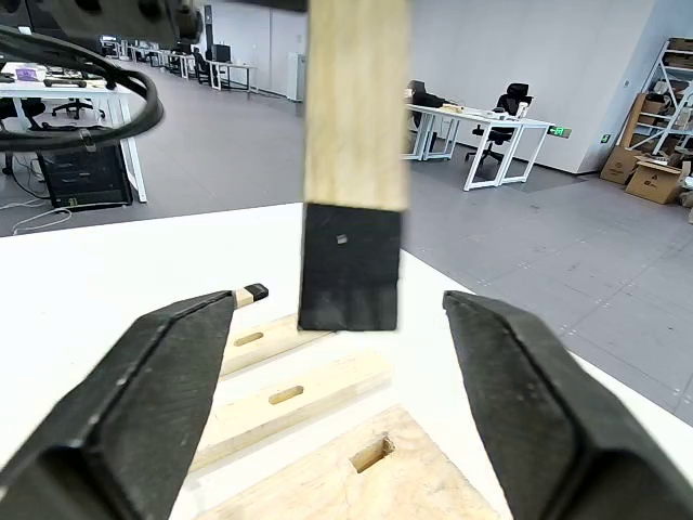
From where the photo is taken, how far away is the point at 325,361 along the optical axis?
1.161 ft

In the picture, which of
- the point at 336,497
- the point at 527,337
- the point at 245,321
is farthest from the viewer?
the point at 245,321

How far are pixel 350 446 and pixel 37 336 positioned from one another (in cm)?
34.4

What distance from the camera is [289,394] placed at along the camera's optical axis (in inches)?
11.66

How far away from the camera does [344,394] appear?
30.2 cm

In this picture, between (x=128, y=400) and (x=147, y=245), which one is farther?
(x=147, y=245)

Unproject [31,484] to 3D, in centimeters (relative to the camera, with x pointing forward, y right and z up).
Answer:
(4.4, -4.2, -2.8)

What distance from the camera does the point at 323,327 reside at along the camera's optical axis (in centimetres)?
8.6

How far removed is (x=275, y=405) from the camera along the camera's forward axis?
11.13 inches

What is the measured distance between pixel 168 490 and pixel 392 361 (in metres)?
0.315

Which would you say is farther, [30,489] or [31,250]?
[31,250]

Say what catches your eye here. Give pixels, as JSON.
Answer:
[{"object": "cap", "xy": [350, 265]}]

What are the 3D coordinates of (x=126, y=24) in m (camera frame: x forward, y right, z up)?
(0.135, -0.089, 0.106)

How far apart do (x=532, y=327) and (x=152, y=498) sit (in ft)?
0.266

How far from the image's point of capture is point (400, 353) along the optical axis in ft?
1.227

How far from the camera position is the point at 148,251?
502mm

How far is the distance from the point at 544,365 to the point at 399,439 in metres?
0.226

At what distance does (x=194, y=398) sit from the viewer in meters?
0.076
